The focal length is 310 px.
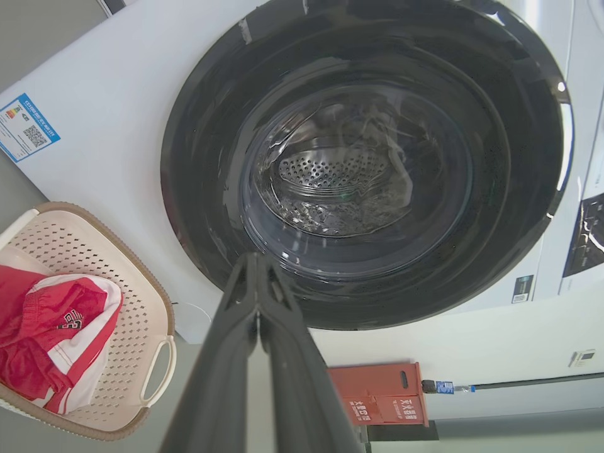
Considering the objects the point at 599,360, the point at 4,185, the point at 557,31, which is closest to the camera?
the point at 557,31

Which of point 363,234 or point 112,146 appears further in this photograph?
point 363,234

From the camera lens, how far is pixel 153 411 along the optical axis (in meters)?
0.60

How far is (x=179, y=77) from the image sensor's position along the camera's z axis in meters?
0.35

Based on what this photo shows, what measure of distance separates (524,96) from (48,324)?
2.144 feet

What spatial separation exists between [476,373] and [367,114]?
210.6 centimetres

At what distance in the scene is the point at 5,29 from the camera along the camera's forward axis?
0.47 metres

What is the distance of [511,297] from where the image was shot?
0.58 m

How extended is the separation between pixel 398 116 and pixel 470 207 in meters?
0.16

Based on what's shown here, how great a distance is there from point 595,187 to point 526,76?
23.5 cm

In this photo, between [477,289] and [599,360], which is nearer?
[477,289]

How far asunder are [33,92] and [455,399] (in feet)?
8.61

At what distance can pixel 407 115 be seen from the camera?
1.308 ft

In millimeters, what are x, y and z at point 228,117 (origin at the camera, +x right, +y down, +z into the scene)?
(-92, -136, 378)

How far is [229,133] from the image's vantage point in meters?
0.39

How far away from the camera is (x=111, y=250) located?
1.494 ft

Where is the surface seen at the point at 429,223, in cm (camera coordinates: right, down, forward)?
(18.8, -0.5, 48.3)

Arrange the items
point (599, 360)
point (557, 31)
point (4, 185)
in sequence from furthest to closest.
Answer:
1. point (599, 360)
2. point (4, 185)
3. point (557, 31)

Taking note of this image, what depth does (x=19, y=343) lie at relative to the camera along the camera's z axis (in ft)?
1.17

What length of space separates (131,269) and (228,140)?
280mm

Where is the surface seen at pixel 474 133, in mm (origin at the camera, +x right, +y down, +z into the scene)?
(200, -109, 385)

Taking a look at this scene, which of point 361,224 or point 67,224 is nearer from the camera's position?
point 67,224

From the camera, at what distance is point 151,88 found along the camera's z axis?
14.24 inches
